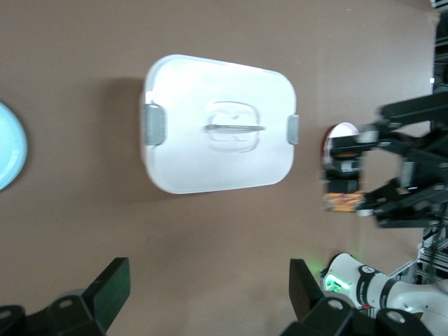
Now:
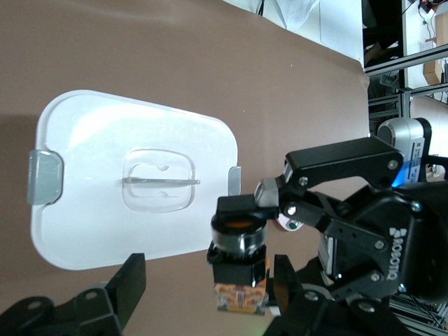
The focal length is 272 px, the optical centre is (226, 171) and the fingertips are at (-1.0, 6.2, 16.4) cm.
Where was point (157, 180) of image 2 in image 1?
[231, 127]
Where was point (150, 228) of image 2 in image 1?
[227, 165]
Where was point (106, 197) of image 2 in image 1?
[195, 140]
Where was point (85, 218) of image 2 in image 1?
[182, 156]
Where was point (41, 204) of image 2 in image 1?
[153, 144]
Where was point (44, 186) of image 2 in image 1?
[155, 131]
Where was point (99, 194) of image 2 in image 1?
[190, 138]
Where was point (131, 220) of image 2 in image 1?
[213, 158]
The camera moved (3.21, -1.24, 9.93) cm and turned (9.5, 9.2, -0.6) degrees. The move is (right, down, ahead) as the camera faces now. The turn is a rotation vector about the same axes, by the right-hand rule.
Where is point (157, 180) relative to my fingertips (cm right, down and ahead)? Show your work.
In image 1: (231, 127)
Lens distortion: small
Without the rotation = (231, 127) rotated by (-9.5, -9.2, 0.6) degrees = (187, 172)
Shift in x = 187 - 157 = 30 px
Pixels from centre = 187 - 226 = -39 px
Depth = (focal length * move right - pixels from centre * move ahead) / shift = (272 * 3.21 - (-39) * 9.93) / 30 = (873.12 - (-387.27)) / 30 = 1260.39 / 30 = 42.0 cm
Right of the camera = (x - centre x) * depth / focal length = (157 - 226) * 42.0 / 272 = -10.7 cm
Down from the camera = (y - centre y) * depth / focal length = (180 - 171) * 42.0 / 272 = 1.4 cm
From the fingertips = (right, down, depth) - fingertips = (-10.7, 1.4, 42.0) - (-1.0, 6.2, 16.4) = (-9.7, -4.8, 25.6) cm
Would closing now pinch that exact spot? no
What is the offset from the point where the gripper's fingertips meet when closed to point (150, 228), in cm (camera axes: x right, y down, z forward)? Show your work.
In image 1: (227, 165)
Lens distortion: small
Without the rotation = (227, 165) rotated by (-9.5, -9.2, 0.6) degrees = (182, 210)
Shift in x = 182 - 150 = 32 px
Pixels from centre = 182 - 226 = -44 px
Depth = (focal length * move right - pixels from centre * move ahead) / shift = (272 * 3.21 - (-44) * 9.93) / 32 = (873.12 - (-436.92)) / 32 = 1310.04 / 32 = 40.9 cm
Right of the camera = (x - centre x) * depth / focal length = (150 - 226) * 40.9 / 272 = -11.4 cm
Down from the camera = (y - centre y) * depth / focal length = (228 - 171) * 40.9 / 272 = 8.6 cm
From the fingertips = (right, down, depth) - fingertips = (-11.4, 8.6, 40.9) - (-1.0, 6.2, 16.4) = (-10.4, 2.4, 24.5) cm
Would closing now pinch that exact spot? no
